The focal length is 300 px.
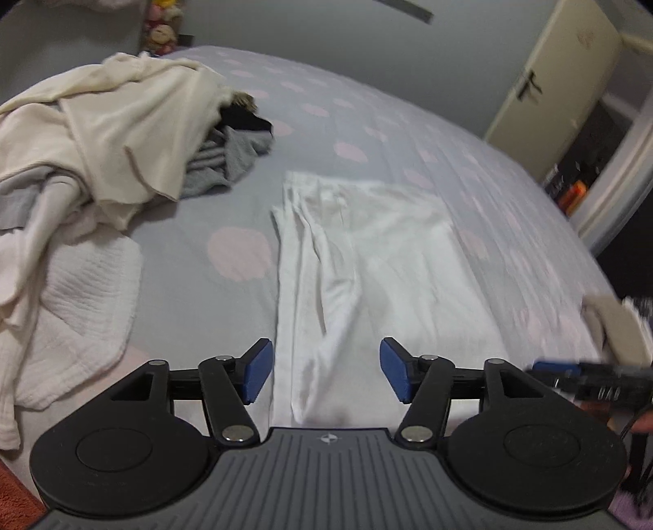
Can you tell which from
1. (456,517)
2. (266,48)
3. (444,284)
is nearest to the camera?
(456,517)

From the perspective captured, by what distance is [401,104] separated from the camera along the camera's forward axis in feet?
3.499

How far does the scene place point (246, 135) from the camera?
0.386m

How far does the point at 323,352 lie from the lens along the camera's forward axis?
9.73 inches

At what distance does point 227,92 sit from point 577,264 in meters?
0.977

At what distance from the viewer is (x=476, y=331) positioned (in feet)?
1.058

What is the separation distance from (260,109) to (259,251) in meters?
0.403

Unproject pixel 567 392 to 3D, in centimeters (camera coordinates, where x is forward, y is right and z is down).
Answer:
(18.9, 20.9, 10.5)

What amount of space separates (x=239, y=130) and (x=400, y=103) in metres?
0.958

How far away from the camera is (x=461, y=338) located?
0.307m

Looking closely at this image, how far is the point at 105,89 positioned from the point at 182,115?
11.4cm

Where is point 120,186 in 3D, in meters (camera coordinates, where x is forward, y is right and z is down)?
(0.217, -0.183, -0.076)

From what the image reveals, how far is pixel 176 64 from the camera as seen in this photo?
0.341 m

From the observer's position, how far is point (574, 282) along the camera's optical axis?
0.571 metres

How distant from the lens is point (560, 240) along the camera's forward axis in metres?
0.731

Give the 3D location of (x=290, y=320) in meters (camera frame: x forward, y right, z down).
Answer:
(0.259, -0.031, 0.041)

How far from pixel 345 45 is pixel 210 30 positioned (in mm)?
914

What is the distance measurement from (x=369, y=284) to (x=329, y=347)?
0.090 meters

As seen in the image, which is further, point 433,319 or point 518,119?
point 518,119

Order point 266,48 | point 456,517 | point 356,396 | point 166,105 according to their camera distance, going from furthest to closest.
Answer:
point 266,48
point 166,105
point 356,396
point 456,517

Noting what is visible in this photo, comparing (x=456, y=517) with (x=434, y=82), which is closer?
(x=456, y=517)

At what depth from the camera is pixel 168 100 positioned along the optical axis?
28.4cm

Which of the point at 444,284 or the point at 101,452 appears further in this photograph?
the point at 444,284
